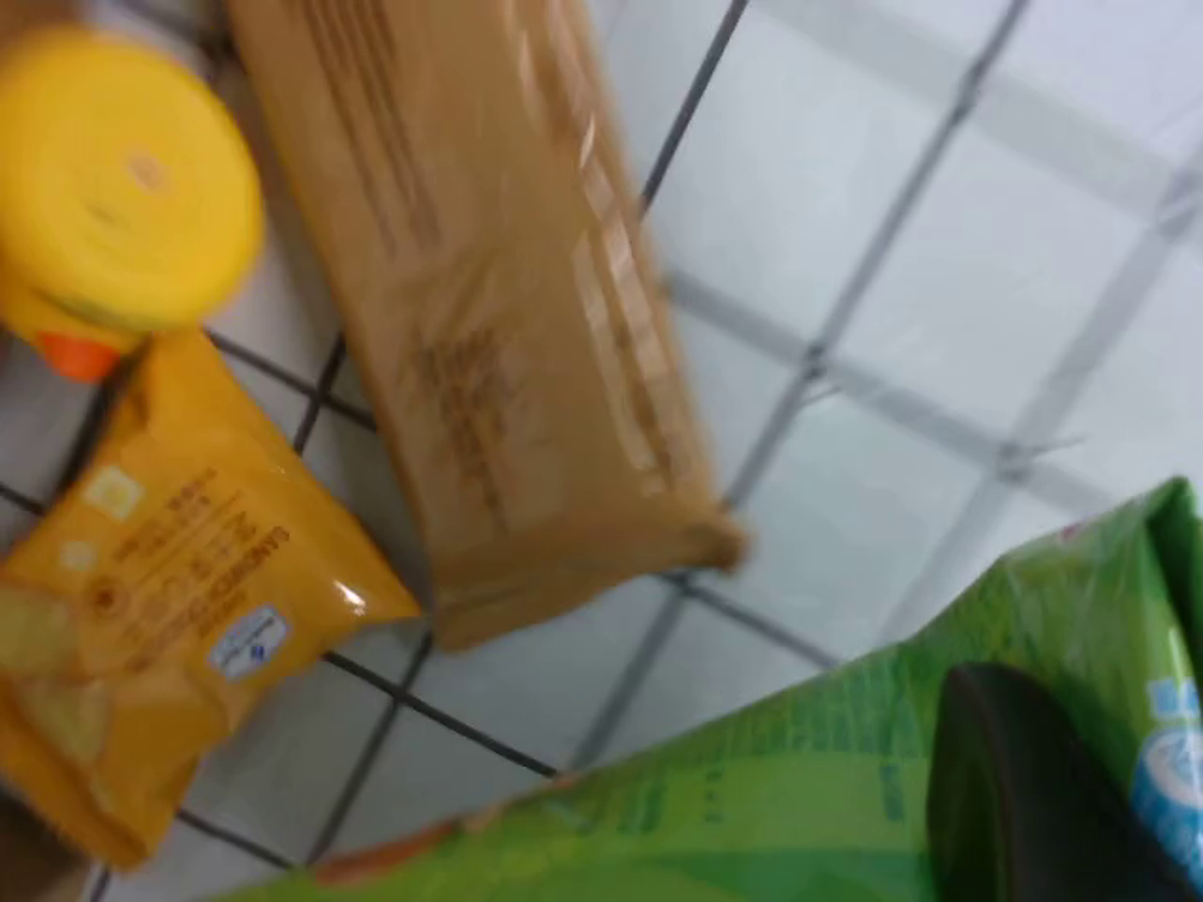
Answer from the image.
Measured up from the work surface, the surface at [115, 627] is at 26 mm.
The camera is 207 mm above the work surface.
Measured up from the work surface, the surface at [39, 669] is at 28 mm.
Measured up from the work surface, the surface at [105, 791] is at 27 mm.
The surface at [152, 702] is 25 mm above the work surface.
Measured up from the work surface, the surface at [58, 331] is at 21 mm.
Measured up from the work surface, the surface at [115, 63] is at 28 mm.
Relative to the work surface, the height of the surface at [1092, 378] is 0 mm.
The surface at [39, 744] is 29 mm above the work surface.
